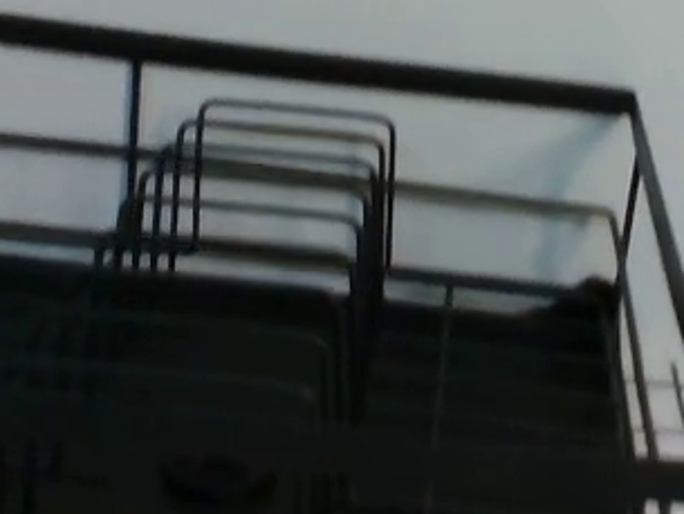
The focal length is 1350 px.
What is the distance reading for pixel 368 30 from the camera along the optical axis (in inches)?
22.73

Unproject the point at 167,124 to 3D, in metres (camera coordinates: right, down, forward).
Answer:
(-0.078, -0.060, 0.617)

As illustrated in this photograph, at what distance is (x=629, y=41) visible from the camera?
558 mm

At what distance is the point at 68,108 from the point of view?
630 mm

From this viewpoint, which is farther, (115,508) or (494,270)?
(494,270)

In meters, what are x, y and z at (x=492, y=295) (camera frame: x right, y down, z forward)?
(0.068, 0.018, 0.614)

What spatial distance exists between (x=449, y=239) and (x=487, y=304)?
38 millimetres

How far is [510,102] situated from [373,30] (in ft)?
0.217

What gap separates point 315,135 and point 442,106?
0.196ft

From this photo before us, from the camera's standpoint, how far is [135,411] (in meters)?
0.308

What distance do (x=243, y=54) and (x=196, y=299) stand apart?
0.107 meters

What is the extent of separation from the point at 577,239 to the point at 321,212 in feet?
0.379

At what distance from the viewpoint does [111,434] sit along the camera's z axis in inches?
12.11

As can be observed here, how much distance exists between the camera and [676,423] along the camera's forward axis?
0.560 metres

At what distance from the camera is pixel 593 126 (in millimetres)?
576

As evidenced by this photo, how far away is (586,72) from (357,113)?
10.1 centimetres

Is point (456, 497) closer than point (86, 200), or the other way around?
point (456, 497)

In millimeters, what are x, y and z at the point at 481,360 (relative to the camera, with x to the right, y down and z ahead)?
(59, 44, 574)

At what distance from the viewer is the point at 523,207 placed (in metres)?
0.593

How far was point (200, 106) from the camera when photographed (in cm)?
60.3
